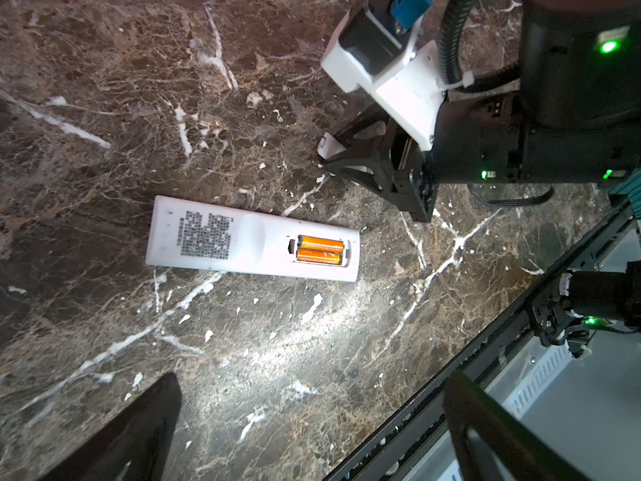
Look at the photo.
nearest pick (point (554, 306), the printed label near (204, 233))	The printed label near (204, 233)
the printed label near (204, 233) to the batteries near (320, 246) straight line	9.9 cm
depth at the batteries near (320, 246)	24.6 cm
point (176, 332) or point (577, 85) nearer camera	Point (577, 85)
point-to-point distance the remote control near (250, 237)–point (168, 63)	15.3 cm
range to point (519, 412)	38.1 cm
